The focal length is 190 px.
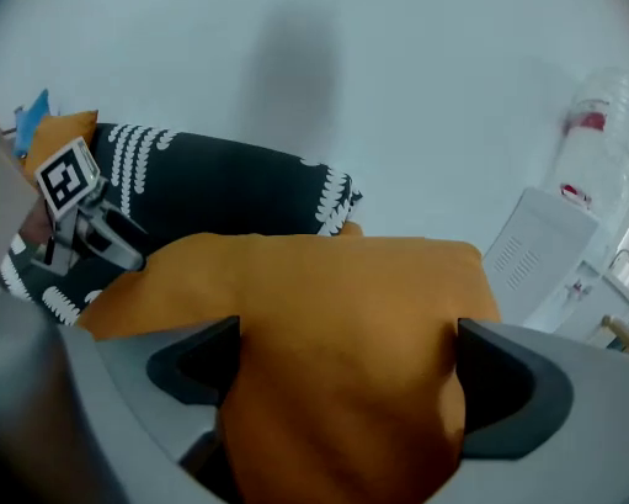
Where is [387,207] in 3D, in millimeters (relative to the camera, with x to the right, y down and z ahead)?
(184, -113, 440)

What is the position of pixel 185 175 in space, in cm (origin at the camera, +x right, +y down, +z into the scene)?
(-31.0, -16.9, 38.2)

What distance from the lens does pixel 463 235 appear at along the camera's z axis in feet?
1.466

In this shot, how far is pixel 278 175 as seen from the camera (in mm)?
376

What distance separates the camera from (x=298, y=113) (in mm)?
348

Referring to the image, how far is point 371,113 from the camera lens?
0.324 meters

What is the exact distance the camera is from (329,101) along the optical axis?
32.4 centimetres

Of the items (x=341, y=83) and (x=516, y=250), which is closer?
(x=341, y=83)

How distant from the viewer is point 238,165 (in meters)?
0.378

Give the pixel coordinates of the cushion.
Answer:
(334, 288)

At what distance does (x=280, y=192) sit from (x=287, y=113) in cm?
18.2

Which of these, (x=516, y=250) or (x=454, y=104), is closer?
(x=454, y=104)

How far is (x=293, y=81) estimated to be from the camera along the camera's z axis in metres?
0.310

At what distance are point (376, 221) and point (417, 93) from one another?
0.328 meters

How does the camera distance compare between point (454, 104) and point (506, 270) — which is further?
point (506, 270)

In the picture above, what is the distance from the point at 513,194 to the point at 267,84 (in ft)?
2.386

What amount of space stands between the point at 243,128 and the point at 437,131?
0.459 meters

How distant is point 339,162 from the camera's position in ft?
1.299
